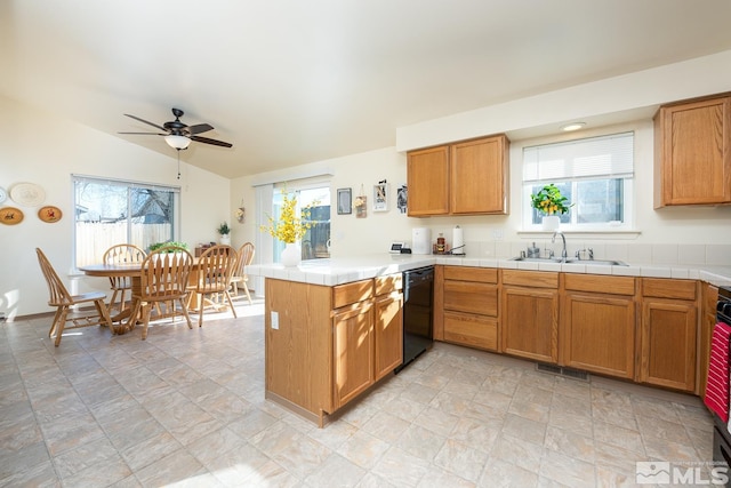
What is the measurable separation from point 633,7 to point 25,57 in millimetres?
5064

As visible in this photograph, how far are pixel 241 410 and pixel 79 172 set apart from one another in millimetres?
4661

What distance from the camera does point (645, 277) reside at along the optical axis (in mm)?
2102

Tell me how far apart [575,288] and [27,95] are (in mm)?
6345

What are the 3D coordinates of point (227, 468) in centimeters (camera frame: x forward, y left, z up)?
(149, 67, -109)

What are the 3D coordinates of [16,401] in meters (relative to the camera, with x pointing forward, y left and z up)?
(2.06, 2.34, -1.06)

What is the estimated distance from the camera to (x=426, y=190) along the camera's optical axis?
3270mm

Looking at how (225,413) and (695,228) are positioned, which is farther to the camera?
(695,228)

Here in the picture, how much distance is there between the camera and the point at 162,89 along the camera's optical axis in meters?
3.21

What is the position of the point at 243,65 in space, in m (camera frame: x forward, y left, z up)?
(2.73, 1.08, 1.58)

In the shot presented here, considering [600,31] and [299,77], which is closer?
[600,31]

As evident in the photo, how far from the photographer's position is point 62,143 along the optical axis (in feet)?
14.1

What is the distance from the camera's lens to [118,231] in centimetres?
486

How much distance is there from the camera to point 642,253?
2541 millimetres

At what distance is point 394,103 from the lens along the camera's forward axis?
3.01 metres

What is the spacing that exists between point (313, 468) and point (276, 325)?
82 cm

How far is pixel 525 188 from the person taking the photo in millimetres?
3053

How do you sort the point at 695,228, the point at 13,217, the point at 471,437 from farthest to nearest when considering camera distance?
1. the point at 13,217
2. the point at 695,228
3. the point at 471,437

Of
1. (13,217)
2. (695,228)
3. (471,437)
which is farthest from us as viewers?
(13,217)

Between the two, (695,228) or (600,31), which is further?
(695,228)

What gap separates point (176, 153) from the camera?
5160mm

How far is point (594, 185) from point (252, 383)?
3.36m

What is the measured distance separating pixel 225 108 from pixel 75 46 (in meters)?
1.26
